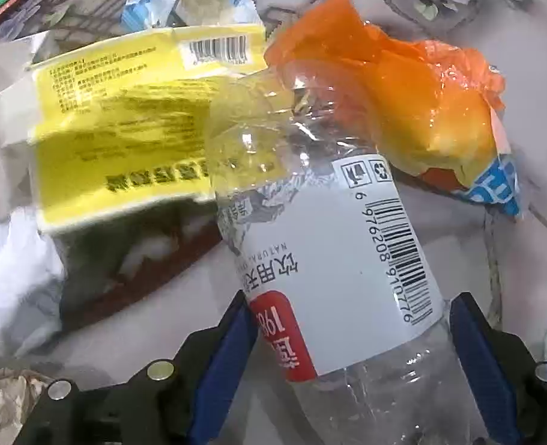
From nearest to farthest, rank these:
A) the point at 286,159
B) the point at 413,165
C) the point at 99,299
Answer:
the point at 286,159 < the point at 413,165 < the point at 99,299

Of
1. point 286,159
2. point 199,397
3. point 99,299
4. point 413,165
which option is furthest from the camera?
point 99,299

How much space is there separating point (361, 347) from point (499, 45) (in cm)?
24.2

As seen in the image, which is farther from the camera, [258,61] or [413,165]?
[258,61]

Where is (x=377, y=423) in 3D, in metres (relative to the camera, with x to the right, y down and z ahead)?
(0.024, 0.052, 0.082)

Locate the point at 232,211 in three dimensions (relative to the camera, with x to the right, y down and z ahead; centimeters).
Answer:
(-1.1, -0.3, 10.1)

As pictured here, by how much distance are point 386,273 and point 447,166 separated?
0.066 meters

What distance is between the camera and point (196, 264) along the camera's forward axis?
0.513ft

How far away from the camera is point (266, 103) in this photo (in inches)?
3.96

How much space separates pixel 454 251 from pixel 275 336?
0.097m

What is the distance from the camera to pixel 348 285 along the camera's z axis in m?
0.086

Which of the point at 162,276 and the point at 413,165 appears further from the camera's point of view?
the point at 162,276

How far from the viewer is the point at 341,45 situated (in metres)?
0.095

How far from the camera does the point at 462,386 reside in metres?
0.088

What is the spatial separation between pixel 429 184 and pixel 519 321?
0.253 ft

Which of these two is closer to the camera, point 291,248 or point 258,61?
point 291,248

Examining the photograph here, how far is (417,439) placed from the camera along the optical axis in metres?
0.081

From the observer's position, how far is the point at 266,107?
100 mm

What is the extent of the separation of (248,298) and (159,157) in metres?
0.067

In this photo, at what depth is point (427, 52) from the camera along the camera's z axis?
11.7cm

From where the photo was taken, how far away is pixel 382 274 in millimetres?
87

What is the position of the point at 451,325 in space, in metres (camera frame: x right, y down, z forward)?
(0.050, 0.030, 0.094)

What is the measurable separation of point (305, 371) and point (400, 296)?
30 mm
